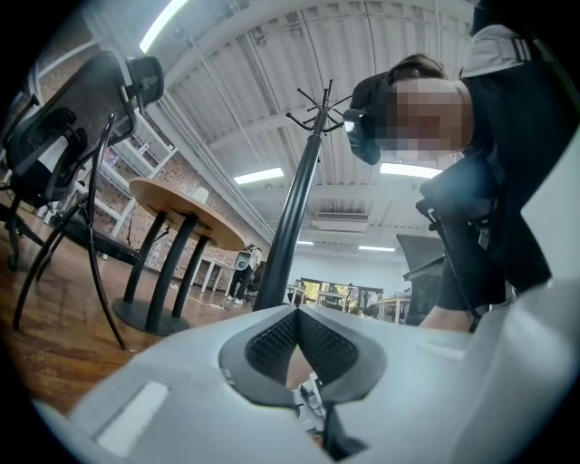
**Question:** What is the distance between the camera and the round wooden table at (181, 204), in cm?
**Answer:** 56.3 centimeters

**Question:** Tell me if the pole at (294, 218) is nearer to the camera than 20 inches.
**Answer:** yes

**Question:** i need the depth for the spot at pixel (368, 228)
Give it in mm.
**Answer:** 4001 millimeters

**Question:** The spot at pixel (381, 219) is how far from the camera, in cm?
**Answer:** 357.3 centimeters

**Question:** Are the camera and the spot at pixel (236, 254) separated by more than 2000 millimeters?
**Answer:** yes

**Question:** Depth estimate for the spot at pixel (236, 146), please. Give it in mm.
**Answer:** 2548 millimeters

